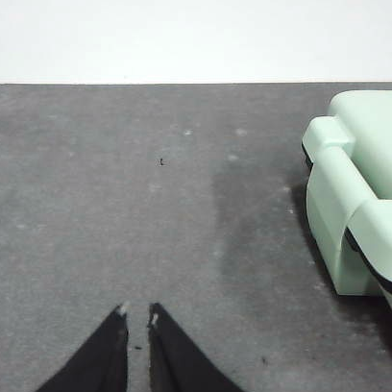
Along the viewing direction, how far away is the flat griddle cover at pixel (391, 189)?
9.8 inches.
Does the flat griddle cover at pixel (391, 189) lie left or right of the jaws?
Right.
